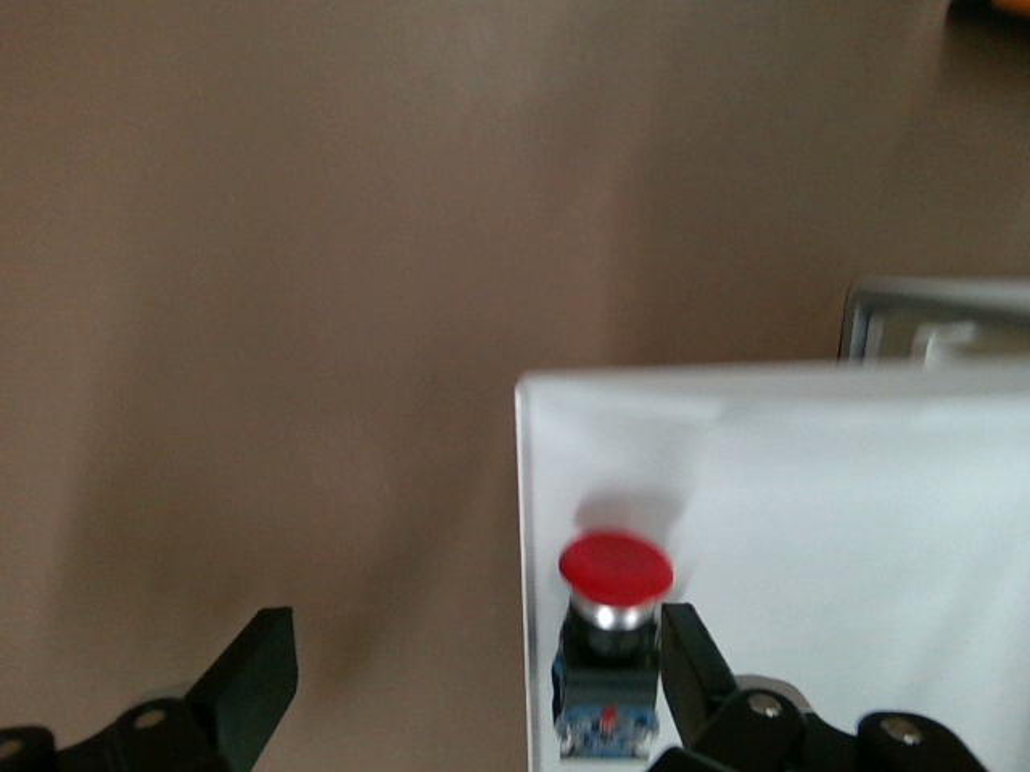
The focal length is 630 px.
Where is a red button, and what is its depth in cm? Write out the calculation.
Position in the image: (615, 566)
Edge pixels: (559, 558), (671, 580)
Span in the image = sqrt((671 - 559)**2 + (580 - 558)**2) = 114 px
True span ~ 4.0 cm
Depth = focal length * true span / span in the image = 630 * 4.0 / 114 = 22.1 cm
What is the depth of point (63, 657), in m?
0.43
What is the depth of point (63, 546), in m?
0.40
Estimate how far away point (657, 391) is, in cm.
21.6
